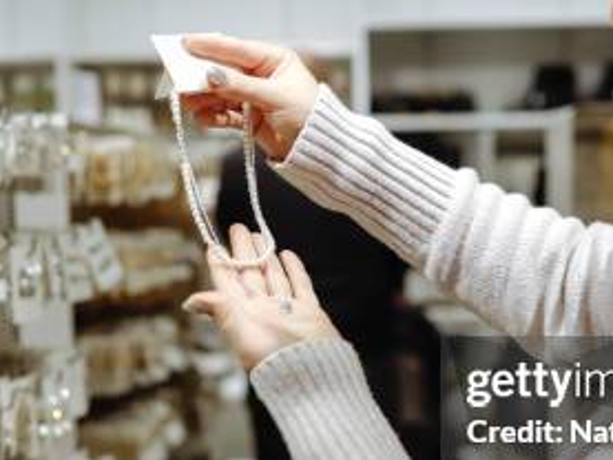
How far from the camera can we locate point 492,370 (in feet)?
2.58

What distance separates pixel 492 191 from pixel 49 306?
26.3 inches

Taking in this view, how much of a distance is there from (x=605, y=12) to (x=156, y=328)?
7.23ft

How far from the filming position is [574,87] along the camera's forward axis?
3735 millimetres

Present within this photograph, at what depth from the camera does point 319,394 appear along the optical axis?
2.24 feet

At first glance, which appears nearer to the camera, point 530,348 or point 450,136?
point 530,348

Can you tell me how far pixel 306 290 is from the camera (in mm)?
776

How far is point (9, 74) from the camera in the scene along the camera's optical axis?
388cm

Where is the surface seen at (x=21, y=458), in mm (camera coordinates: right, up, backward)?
(-324, -260, -1268)

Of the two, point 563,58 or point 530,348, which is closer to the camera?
point 530,348

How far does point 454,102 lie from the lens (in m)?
3.49

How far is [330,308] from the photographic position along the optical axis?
122 centimetres

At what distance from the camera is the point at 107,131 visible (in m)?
2.01

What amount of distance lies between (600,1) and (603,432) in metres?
3.30

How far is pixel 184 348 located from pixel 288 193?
1.25m

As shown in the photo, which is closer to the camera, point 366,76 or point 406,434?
point 406,434

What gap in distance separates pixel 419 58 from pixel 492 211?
2.97 meters

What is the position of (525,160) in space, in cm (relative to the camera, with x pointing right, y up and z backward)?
(42, 13, -212)

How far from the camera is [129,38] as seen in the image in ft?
12.5

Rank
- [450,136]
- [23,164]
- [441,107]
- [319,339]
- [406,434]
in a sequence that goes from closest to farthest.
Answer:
[319,339] < [406,434] < [23,164] < [450,136] < [441,107]

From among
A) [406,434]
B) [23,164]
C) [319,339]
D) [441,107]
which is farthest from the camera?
[441,107]

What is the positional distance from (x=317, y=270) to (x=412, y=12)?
266 centimetres

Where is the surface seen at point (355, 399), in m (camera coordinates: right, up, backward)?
(0.03, -0.10, -0.68)
